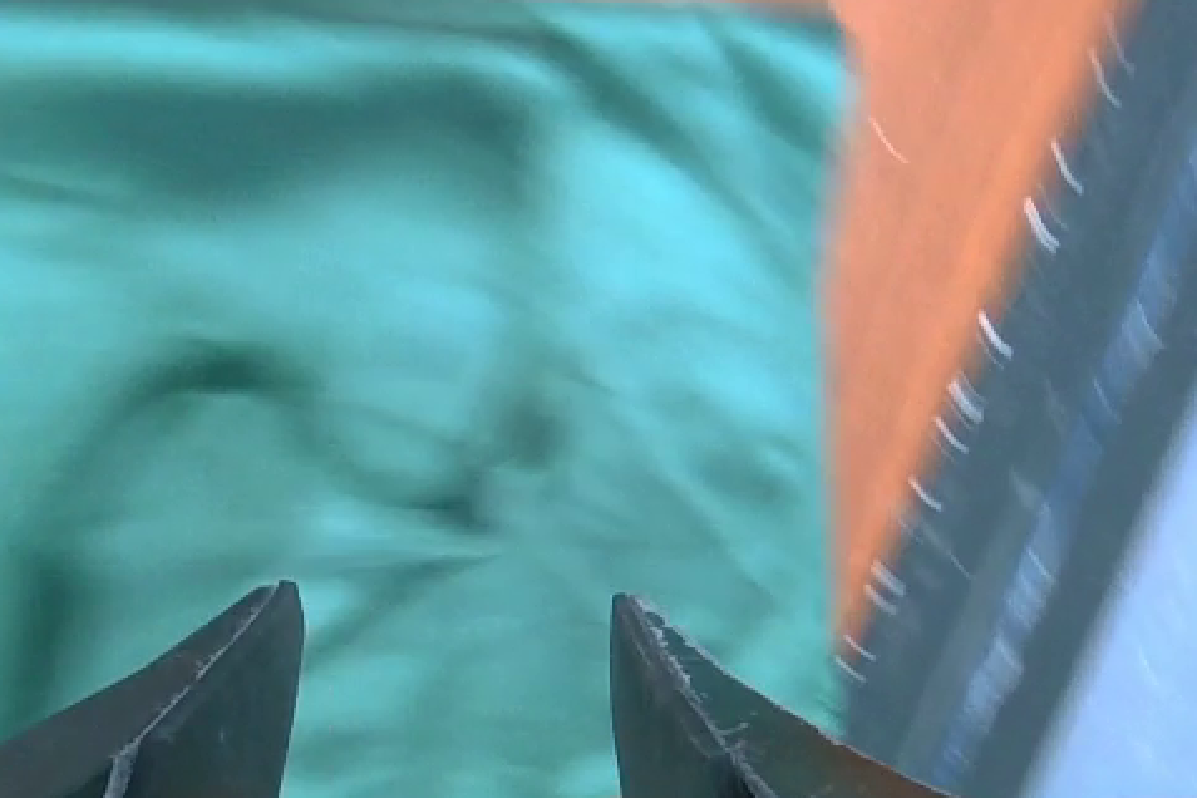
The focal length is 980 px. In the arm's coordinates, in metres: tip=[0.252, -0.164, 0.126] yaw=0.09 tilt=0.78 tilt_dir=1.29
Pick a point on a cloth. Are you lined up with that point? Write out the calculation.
Cloth: at (141, 299)
Spot straight below the gripper: (320, 493)
Error right in the picture ≈ -0.042 m
Error up in the picture ≈ 0.049 m
Picture right, in the arm's axes = (cos(yaw), sin(yaw)) = (cos(0.09), sin(0.09)) = (0.996, 0.090)
Picture up, in the arm's axes = (-sin(yaw), cos(yaw)) = (-0.090, 0.996)
Move = error right × picture right + error up × picture up = -0.042 × (0.996, 0.090) + 0.049 × (-0.090, 0.996) = (-0.046, 0.045) m
Goal = tip + move = (0.252, -0.164) + (-0.046, 0.045) = (0.206, -0.119) m
Distance to move = √((-0.046)² + 0.045²) = 0.064 m
Lined up (within 0.02 m)? 0.064 ≥ 0.02, so no
